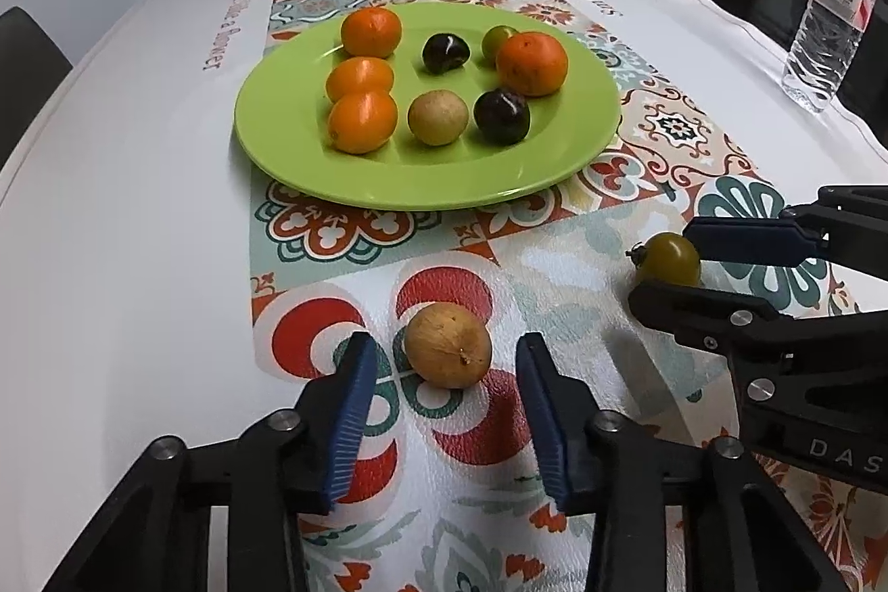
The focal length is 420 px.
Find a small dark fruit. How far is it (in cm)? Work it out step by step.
Pixel: (501, 111)
Endpoints: (493, 90), (511, 144)
Apparent size = sqrt((511 - 493)**2 + (144 - 90)**2) = 57 px
Real size ~ 2.7 cm
Distance from the camera = focal length * real size / apparent size = 420 * 2.7 / 57 = 19.9 cm
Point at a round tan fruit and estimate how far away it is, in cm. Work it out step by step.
Pixel: (448, 344)
Endpoints: (416, 314), (480, 379)
Apparent size = sqrt((480 - 416)**2 + (379 - 314)**2) = 91 px
Real size ~ 2.8 cm
Distance from the camera = focal length * real size / apparent size = 420 * 2.8 / 91 = 12.9 cm
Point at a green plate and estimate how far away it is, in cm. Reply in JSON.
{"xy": [283, 105], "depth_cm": 21.1}
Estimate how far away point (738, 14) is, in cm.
105.9
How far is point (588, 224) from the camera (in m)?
0.18
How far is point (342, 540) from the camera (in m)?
0.10
